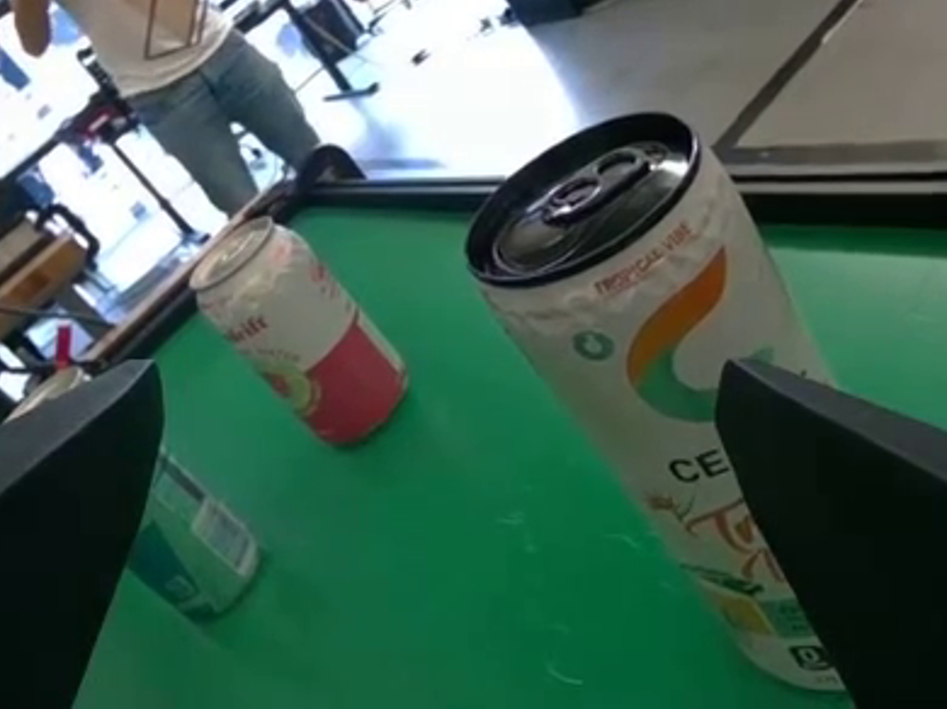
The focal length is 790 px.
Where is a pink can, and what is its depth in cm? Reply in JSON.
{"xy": [304, 343], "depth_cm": 40.4}
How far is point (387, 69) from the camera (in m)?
3.86
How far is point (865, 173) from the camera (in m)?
0.37
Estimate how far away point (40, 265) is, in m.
1.67
